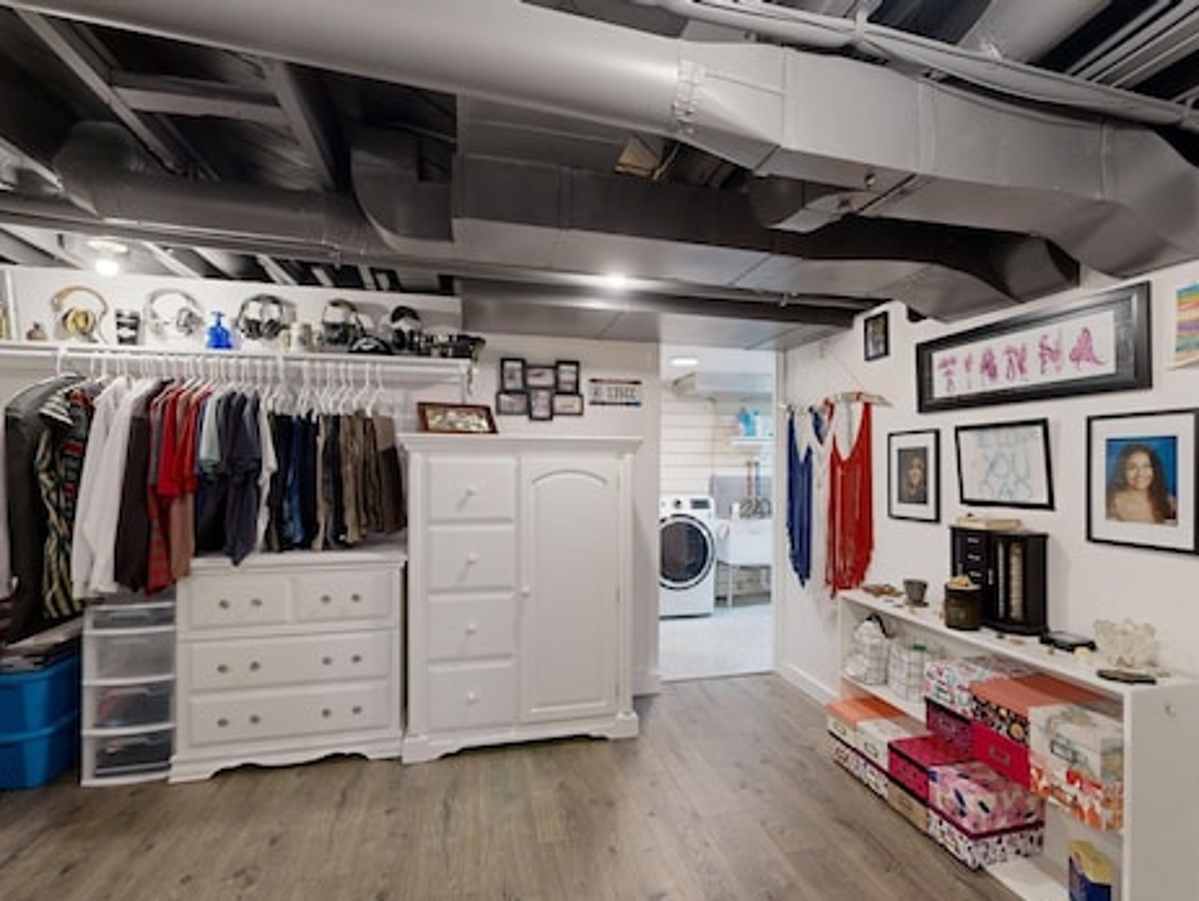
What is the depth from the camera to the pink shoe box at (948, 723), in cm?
230.8
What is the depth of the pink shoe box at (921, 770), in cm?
236.5
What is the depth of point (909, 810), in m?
2.369
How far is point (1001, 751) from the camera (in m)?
2.032
